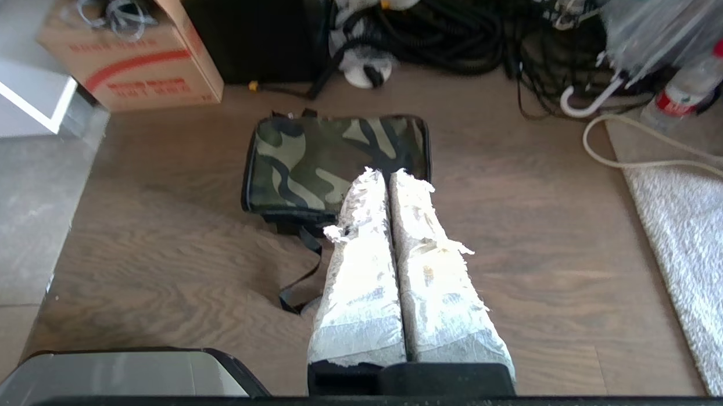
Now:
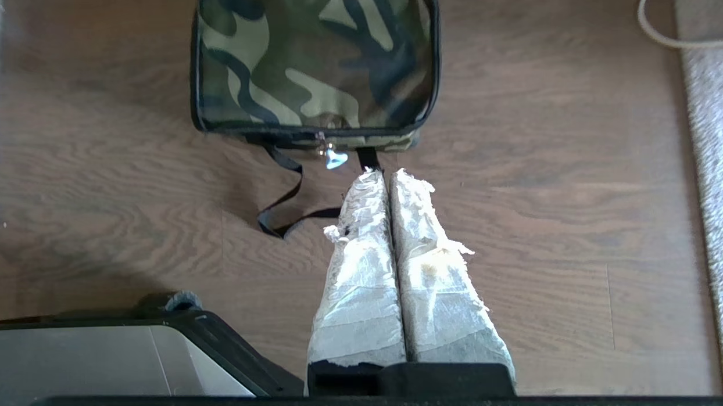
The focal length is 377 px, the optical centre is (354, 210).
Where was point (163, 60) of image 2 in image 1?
[217, 170]
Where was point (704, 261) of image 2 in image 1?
[684, 342]
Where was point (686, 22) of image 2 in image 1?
[621, 150]
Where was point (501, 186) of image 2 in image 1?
[491, 272]
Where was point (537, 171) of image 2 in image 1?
[520, 260]
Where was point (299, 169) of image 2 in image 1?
[319, 251]
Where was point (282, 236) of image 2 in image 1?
[299, 312]
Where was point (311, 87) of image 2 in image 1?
[333, 182]
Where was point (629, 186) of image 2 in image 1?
[602, 273]
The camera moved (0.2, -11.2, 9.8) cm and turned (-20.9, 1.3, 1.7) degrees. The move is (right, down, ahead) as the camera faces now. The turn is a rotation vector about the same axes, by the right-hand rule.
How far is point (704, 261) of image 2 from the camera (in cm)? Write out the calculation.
Same point in image 1: (684, 342)
Lens distortion: small
Without the rotation = (684, 342) rotated by (20.9, -1.3, -1.7) degrees = (655, 190)
Parallax in y = 190 - 261 = -71 px
Pixels from centre = 190 - 210 = -20 px
Depth = (focal length × move down - pixels from centre × move ahead) / parallax = (377 × (-11.2) - (-20) × 9.8) / (-71) = (-4222.4 - (-196)) / (-71) = -4026.4 / (-71) = 56.7 cm
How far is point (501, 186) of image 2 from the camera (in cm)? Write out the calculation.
Same point in image 1: (491, 272)
Lens distortion: small
Without the rotation = (491, 272) rotated by (20.9, -1.3, -1.7) degrees = (482, 129)
Parallax in y = 129 - 186 = -57 px
Pixels from centre = 129 - 210 = -81 px
Depth = (focal length × move down - pixels from centre × move ahead) / parallax = (377 × (-11.2) - (-81) × 9.8) / (-57) = (-4222.4 - (-793.8)) / (-57) = -3428.6 / (-57) = 60.2 cm
